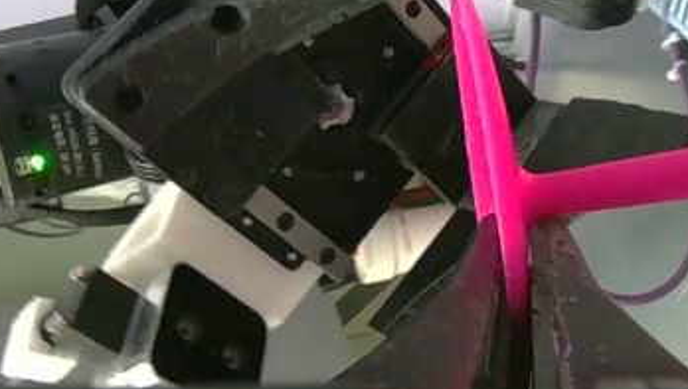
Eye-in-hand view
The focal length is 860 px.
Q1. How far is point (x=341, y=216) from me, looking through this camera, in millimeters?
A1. 291 mm

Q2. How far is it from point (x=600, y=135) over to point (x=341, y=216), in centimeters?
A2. 9.0 cm

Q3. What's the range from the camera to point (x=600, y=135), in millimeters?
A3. 255 mm

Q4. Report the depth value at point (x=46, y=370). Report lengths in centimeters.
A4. 26.3 cm

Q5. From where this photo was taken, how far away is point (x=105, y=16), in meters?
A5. 0.346 m

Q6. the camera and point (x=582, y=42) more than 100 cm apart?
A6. no

